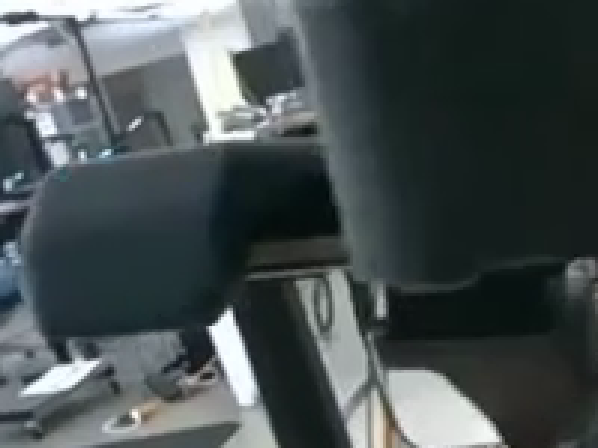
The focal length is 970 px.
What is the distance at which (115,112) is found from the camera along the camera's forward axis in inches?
211.63

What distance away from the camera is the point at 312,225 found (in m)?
0.17

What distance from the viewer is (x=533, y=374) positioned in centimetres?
14.2

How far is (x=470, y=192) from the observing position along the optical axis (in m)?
0.09

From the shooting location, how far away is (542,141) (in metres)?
0.09

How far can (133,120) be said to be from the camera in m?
5.38

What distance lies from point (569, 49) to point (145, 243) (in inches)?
3.43

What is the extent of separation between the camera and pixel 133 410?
435.6 cm

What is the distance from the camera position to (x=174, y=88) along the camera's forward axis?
5.39 metres

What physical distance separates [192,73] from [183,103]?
0.16 m

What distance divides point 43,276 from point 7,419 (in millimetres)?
4613

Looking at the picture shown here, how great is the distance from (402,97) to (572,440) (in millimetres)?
78

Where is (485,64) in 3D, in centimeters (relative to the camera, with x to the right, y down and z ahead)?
(1.7, -1.4, 8.6)

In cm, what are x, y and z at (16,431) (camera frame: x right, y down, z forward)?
(-123.6, 93.8, 454.4)

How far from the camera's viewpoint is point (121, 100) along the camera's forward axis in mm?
5385

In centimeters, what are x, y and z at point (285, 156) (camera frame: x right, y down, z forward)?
(-0.2, -1.1, 16.8)

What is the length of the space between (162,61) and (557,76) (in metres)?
5.41
